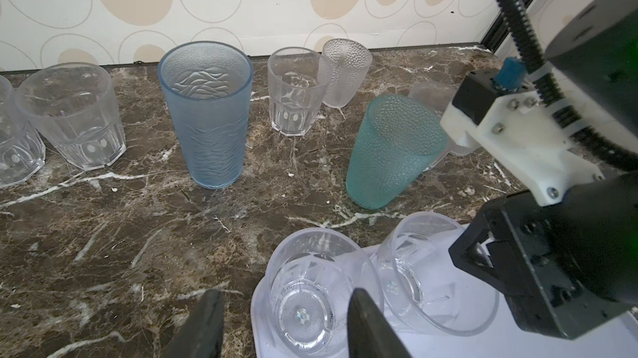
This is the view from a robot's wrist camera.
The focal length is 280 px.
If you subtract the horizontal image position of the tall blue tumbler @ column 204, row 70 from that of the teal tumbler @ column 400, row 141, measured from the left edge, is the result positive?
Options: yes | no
yes
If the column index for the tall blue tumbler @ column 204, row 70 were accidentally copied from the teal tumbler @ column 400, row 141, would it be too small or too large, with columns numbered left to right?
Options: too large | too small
too large
